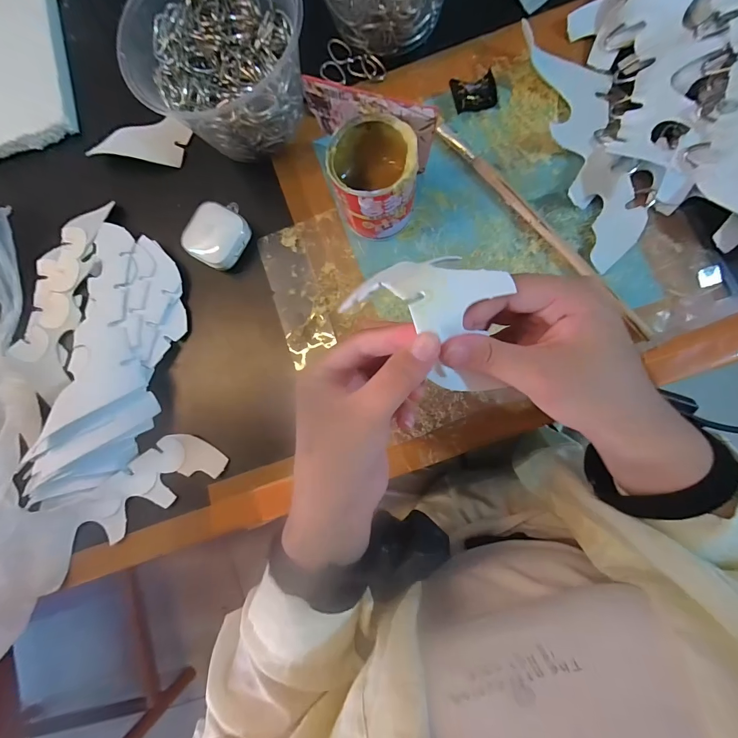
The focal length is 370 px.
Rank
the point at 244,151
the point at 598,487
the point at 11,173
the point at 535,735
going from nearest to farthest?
the point at 535,735 → the point at 598,487 → the point at 244,151 → the point at 11,173

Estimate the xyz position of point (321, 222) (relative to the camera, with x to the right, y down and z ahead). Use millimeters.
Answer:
(-44, -135, 342)

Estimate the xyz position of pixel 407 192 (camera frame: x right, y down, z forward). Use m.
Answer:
(0.029, -0.134, 0.282)

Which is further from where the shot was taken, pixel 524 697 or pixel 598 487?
pixel 598 487

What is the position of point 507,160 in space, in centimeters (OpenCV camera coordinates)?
(12.1, -18.2, 32.4)

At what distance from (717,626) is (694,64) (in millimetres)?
378

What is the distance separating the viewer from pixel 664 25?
0.297 meters

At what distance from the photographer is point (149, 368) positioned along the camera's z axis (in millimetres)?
336

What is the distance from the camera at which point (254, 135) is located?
0.325 metres

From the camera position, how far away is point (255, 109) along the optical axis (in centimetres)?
30.4

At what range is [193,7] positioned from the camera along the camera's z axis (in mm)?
306

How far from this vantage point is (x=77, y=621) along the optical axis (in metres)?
1.282

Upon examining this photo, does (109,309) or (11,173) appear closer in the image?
(109,309)

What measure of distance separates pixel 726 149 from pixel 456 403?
0.271 m

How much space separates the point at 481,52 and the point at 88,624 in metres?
1.874

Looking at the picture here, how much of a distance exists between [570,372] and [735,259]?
23.5 cm

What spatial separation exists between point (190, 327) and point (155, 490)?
0.152m

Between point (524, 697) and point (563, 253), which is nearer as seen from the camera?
point (524, 697)

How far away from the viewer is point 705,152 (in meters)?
0.279

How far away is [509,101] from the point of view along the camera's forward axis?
0.331 m

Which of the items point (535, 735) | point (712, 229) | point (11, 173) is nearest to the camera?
point (535, 735)

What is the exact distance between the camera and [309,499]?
0.206 metres

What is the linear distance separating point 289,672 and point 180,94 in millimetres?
432
